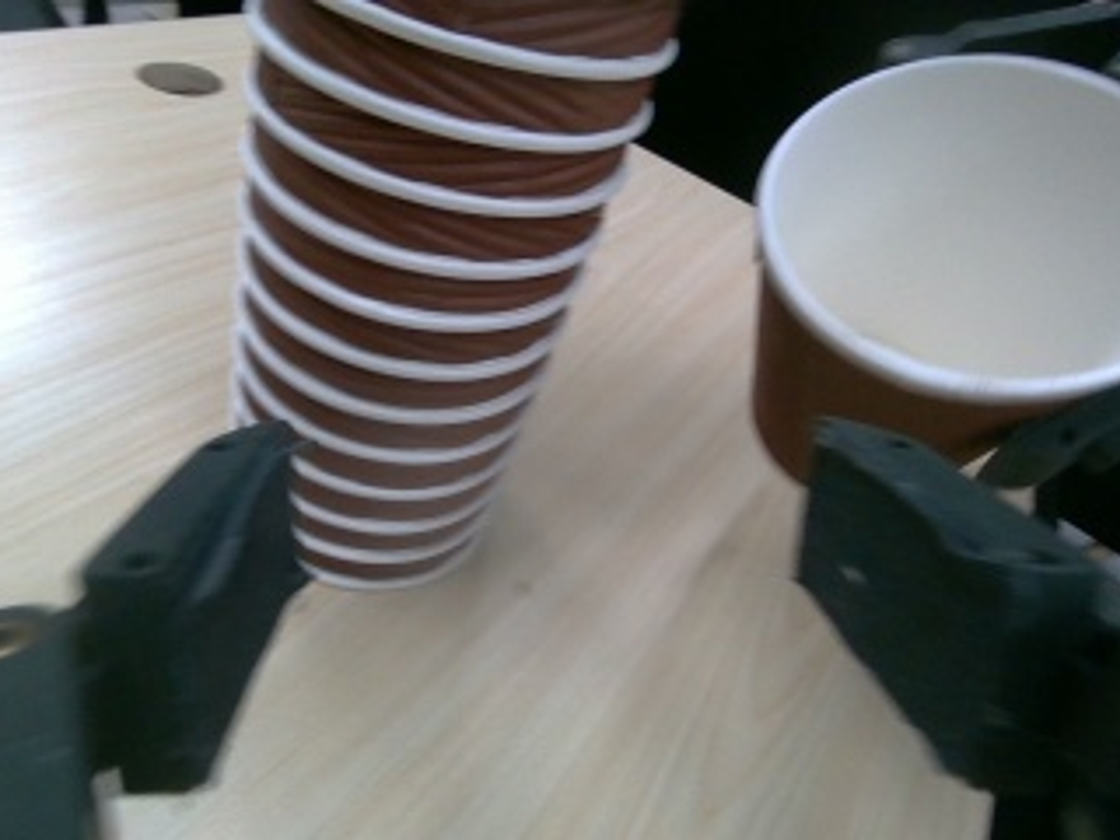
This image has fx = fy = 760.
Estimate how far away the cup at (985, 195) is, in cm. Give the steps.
Physical size: about 9.2 cm
Opposite edges: (985, 57), (985, 449)
Size in the image = 449 - 57 = 392 px
Depth = focal length * physical size / size in the image = 760 * 9.2 / 392 = 17.8 cm
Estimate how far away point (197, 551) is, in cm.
7.2
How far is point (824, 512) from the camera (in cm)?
9.4
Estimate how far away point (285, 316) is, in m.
0.174
